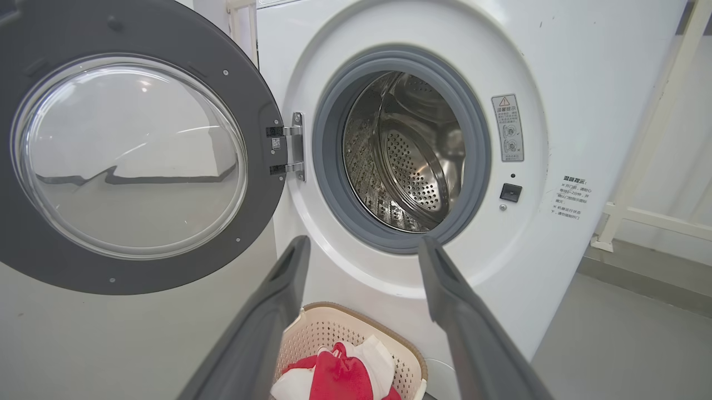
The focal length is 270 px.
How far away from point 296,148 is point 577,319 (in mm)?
938

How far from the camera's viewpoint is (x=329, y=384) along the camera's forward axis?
44.3 centimetres

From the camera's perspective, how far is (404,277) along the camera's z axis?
1.693 ft

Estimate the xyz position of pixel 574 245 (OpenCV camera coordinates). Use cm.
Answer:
(26.2, 3.0, 31.7)

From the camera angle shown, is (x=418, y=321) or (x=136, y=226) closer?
(x=136, y=226)

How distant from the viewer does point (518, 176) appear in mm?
348

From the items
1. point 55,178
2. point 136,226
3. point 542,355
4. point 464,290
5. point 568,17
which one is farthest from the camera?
point 542,355

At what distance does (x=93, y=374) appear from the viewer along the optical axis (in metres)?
0.59

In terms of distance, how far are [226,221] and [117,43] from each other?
0.30 metres

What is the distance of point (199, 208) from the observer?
0.48 m

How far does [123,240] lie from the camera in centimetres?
42.6

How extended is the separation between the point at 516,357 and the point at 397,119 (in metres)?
0.83

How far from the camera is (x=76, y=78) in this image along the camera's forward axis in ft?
1.08

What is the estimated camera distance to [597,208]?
0.29 metres

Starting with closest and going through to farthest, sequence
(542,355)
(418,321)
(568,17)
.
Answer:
(568,17), (418,321), (542,355)

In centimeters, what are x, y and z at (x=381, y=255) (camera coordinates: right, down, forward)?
(5.4, 6.8, 53.8)

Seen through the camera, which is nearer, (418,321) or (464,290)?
(464,290)

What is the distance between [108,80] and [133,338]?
0.64 m

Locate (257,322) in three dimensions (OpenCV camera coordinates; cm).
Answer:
(-2.5, 2.6, 7.0)

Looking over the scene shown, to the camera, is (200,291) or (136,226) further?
(200,291)

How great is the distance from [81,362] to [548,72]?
1032 millimetres

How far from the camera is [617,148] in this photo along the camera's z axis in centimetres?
26.7

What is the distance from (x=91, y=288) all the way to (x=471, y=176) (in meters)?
0.60
